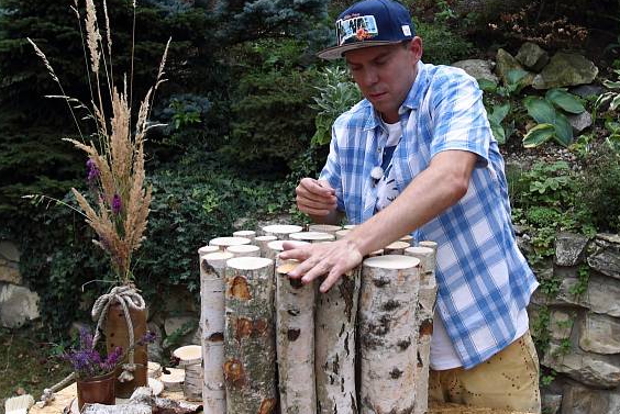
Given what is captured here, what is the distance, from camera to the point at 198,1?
6369 millimetres

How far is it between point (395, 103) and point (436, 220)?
40 cm

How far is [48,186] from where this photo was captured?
4.94 metres

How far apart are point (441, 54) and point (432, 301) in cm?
419

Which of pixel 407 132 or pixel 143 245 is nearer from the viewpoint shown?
pixel 407 132

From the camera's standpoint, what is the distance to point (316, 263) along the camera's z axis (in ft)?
5.32

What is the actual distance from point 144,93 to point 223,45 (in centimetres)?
86

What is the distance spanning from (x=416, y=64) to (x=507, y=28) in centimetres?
406

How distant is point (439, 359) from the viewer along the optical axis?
85.6 inches

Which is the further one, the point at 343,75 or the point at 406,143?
the point at 343,75

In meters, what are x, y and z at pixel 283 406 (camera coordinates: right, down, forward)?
(-0.07, 0.52, 1.69)

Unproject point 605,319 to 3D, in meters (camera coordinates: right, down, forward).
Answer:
(1.70, 0.65, 3.90)

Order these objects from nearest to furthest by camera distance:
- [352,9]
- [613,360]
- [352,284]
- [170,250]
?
[352,284] < [352,9] < [613,360] < [170,250]

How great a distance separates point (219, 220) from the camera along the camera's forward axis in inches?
187

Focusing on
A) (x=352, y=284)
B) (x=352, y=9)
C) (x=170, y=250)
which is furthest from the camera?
(x=170, y=250)

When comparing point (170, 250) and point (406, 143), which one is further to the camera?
point (170, 250)

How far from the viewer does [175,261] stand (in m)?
4.63

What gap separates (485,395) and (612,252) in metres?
2.05

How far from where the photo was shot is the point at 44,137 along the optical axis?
5.40 meters

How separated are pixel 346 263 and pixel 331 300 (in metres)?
0.11

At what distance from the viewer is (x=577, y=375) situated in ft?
13.0

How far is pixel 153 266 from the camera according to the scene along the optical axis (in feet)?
15.2

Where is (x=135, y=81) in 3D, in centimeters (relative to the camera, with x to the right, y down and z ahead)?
(-148, -106, 560)
